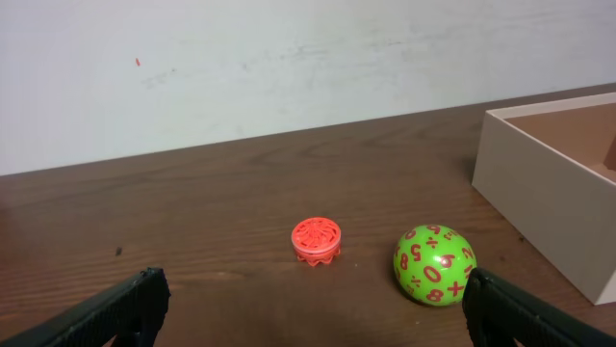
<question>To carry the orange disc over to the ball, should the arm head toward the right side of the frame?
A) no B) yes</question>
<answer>B) yes</answer>
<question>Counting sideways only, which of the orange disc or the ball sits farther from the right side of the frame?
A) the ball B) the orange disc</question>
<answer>B) the orange disc</answer>
